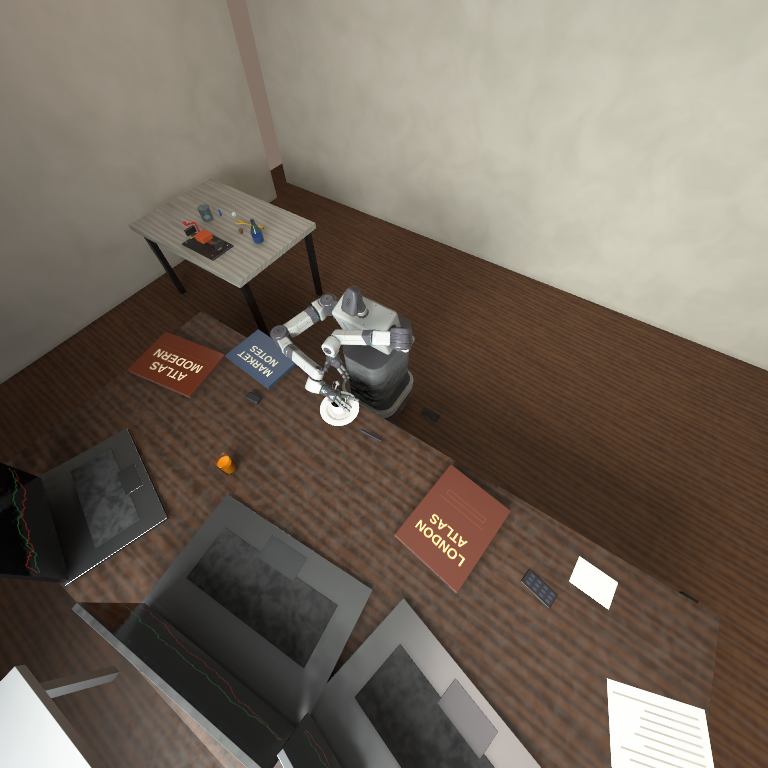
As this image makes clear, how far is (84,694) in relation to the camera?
1930mm

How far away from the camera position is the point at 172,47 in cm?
292.6

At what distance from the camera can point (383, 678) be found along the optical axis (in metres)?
1.384

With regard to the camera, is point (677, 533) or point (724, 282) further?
point (724, 282)

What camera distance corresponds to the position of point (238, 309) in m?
3.499

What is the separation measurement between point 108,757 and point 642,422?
4.016m

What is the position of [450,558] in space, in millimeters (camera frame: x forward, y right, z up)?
(1599, 305, -800)

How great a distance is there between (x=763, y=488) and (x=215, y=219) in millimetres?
4780

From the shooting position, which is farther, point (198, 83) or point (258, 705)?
point (198, 83)

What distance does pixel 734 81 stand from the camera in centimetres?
209.1

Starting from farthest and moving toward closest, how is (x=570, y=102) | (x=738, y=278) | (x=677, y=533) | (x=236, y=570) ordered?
(x=738, y=278) > (x=570, y=102) > (x=677, y=533) > (x=236, y=570)

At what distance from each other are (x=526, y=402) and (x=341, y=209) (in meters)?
3.309

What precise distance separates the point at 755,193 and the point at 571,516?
2.538 metres

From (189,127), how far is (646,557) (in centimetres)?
517.4

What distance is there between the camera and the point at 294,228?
2935mm

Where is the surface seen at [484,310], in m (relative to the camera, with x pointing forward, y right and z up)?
(3.505, 1.010, 0.739)

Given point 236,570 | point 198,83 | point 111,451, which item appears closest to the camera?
point 236,570

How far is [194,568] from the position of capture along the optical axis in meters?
1.589

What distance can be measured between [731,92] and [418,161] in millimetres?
2310

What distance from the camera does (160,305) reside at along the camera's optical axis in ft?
11.564

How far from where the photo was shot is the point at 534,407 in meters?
2.911

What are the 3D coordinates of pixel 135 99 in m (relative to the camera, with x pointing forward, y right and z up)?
(2.881, -2.053, 2.350)
